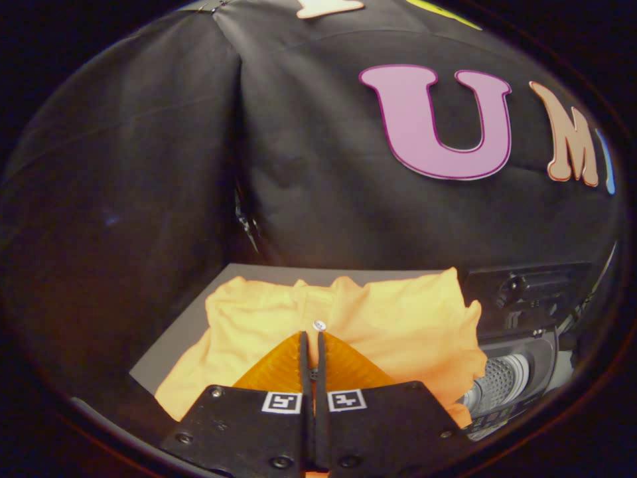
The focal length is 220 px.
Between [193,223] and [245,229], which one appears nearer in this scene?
[193,223]

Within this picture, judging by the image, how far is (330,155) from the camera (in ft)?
1.414

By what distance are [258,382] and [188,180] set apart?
1.228 ft

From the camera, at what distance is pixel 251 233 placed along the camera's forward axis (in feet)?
1.836

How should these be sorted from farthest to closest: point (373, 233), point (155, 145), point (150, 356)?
point (373, 233) → point (155, 145) → point (150, 356)

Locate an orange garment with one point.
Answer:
(403,325)

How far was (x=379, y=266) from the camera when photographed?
1.853 feet

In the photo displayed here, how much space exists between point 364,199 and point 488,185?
0.286m

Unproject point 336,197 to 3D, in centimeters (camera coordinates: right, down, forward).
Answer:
(4.2, -10.9, 48.7)

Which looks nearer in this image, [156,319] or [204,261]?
[156,319]

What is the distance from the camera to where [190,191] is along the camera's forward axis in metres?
0.332

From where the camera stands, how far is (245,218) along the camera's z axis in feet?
1.758

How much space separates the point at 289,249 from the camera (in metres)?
0.621

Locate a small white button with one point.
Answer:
[320, 325]

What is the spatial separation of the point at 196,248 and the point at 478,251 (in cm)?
62.8

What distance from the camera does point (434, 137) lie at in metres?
0.328

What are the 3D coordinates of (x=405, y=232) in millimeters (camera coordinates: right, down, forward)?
(203, -20, 481)

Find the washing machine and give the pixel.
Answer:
(539, 292)

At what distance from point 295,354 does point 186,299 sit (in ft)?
1.068

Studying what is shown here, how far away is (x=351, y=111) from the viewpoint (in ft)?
1.172
